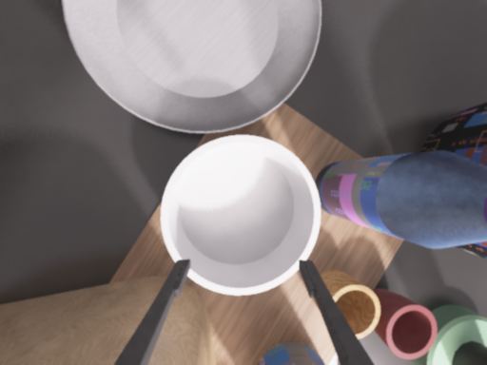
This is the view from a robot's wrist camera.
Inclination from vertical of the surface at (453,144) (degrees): 3 deg
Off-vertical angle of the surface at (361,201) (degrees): 0 deg
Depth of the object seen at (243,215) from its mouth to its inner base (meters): 0.046 m
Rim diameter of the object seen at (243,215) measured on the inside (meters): 0.108 m
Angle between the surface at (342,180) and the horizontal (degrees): 90 deg
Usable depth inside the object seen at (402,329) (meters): 0.038 m
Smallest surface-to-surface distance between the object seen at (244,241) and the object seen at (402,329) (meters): 0.096 m
